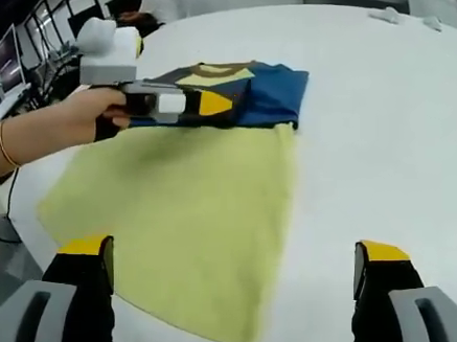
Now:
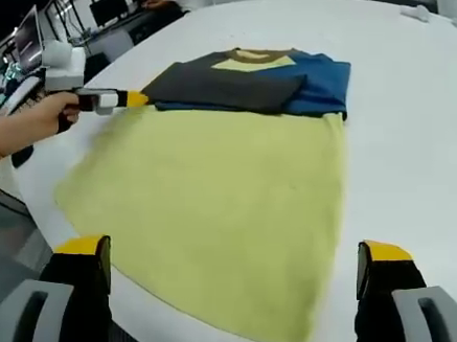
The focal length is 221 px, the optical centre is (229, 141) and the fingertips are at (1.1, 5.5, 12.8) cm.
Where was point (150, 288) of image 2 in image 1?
[118, 290]
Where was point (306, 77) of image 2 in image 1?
[262, 89]
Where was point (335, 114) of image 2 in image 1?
[285, 124]
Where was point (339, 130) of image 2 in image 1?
[288, 140]
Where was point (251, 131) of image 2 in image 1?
[208, 144]
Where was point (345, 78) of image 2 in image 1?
[301, 88]
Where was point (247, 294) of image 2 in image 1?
[200, 295]
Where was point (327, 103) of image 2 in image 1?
[279, 113]
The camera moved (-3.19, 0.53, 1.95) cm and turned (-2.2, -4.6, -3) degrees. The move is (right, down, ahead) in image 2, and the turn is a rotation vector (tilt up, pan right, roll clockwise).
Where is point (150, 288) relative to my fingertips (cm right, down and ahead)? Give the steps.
In image 1: (118, 290)
Lens distortion: too large to triangulate
Depth: about 15.4 cm
Right of the camera: about -7.0 cm
Down from the camera: about 12.9 cm
From the fingertips = (right, down, depth) - fingertips = (-7.0, 12.9, 15.4) - (1.1, 5.5, 12.8) = (-8.1, 7.4, 2.6) cm
Would the fingertips close on that exact spot? no
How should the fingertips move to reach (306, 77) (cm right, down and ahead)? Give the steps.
In image 1: (262, 89)
Lens distortion: too large to triangulate
Depth: about 30.1 cm
Right of the camera: about 11.4 cm
Down from the camera: about -9.3 cm
From the fingertips = (right, down, depth) - fingertips = (11.4, -9.3, 30.1) - (1.1, 5.5, 12.8) = (10.3, -14.8, 17.3) cm
Would the fingertips close on that exact spot? no
